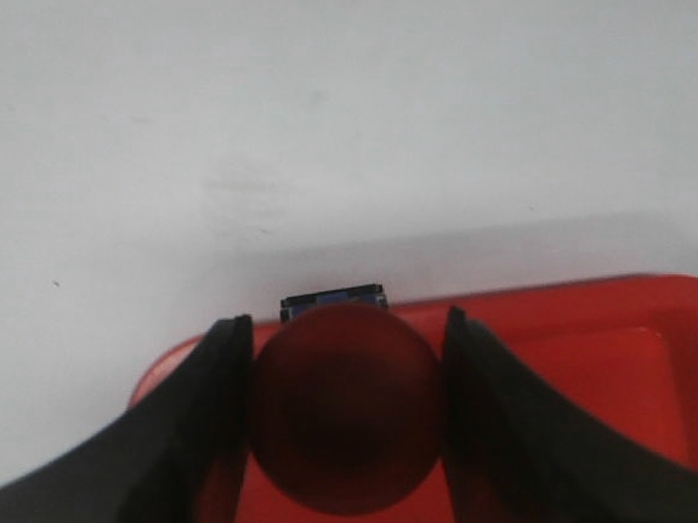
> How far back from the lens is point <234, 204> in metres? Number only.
0.275
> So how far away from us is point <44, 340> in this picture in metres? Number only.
0.263
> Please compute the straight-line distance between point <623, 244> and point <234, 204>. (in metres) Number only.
0.188
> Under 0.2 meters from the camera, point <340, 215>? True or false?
false
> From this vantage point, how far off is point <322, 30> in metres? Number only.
0.286
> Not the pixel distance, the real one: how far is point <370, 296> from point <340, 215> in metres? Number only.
0.041
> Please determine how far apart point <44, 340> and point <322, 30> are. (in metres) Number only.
0.190
